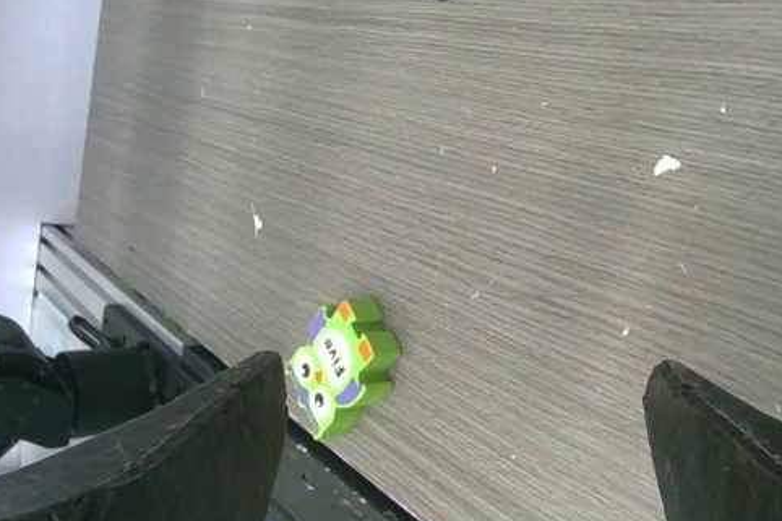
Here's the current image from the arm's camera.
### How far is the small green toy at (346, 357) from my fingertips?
Approximately 21.0 centimeters.

